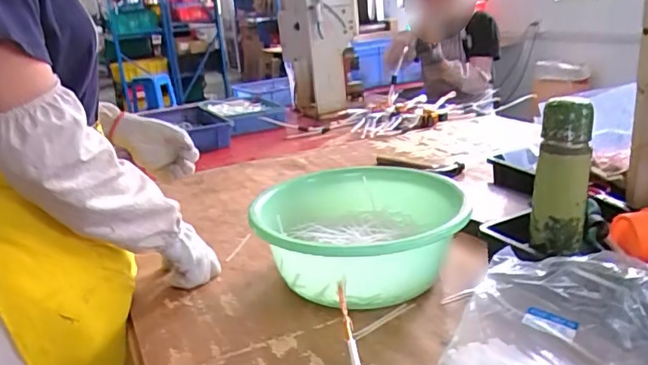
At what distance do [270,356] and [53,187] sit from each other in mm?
315

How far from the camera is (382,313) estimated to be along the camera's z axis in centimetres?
71.6

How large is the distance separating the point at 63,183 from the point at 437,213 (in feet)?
1.777

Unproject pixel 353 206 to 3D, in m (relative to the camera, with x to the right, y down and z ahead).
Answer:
(0.050, 0.040, 0.910)

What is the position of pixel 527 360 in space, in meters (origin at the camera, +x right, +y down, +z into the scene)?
(0.212, 0.185, 0.568)

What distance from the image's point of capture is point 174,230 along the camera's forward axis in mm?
759

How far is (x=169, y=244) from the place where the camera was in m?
0.776

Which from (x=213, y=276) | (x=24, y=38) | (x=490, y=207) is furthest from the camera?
(x=490, y=207)

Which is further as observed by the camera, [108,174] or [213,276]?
[213,276]

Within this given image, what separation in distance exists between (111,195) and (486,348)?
0.466 m

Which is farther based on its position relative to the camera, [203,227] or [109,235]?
[203,227]

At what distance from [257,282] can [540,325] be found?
0.406m

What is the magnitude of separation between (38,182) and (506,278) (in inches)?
21.55

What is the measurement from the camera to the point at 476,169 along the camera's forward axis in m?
1.234

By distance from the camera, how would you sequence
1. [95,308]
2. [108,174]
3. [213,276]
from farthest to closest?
[213,276], [95,308], [108,174]

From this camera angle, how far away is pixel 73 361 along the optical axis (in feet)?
2.342

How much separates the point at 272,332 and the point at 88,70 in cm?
40.4

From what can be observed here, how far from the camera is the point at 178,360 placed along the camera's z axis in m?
0.656

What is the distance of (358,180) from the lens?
905mm

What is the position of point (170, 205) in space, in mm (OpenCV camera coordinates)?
(-204, 31, 724)

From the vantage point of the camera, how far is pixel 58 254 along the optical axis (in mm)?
695

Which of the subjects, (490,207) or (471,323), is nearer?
(471,323)

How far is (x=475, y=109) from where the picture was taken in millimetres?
1786
